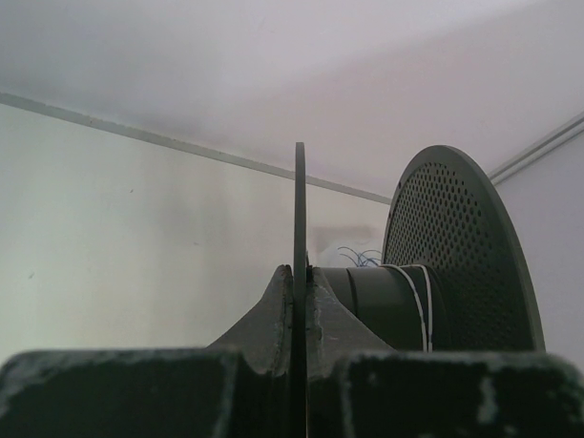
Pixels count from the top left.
Range to point (266, 281)?
A: 38.2 inches
B: 76.8 inches
C: 54.2 inches
D: 26.9 inches
D
Give the depth of point (516, 12) relative to the camera.
A: 6.5 inches
B: 12.4 inches
C: 3.4 inches
D: 23.4 inches
D
what depth is point (421, 316) at
A: 6.2 inches
B: 3.0 inches
C: 13.0 inches
D: 27.3 inches
A
